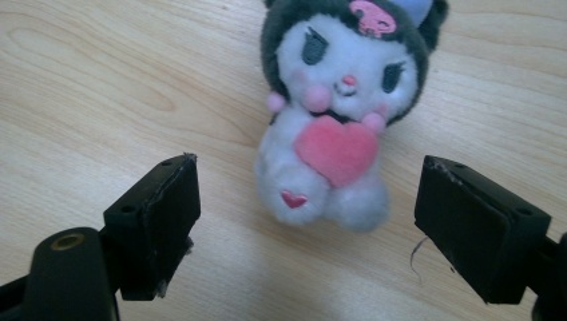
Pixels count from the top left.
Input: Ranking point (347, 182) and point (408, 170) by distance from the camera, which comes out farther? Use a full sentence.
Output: In terms of distance to the camera, between point (347, 182) and point (408, 170) the larger belongs to point (408, 170).
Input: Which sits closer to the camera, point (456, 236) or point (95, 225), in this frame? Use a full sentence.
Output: Measured from the camera, the closer of point (456, 236) and point (95, 225) is point (456, 236).
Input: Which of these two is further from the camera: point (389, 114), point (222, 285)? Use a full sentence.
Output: Comparing point (222, 285) and point (389, 114), the more distant object is point (222, 285).
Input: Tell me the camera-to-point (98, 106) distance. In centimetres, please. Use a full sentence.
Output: The distance from the camera to point (98, 106) is 15.9 centimetres.
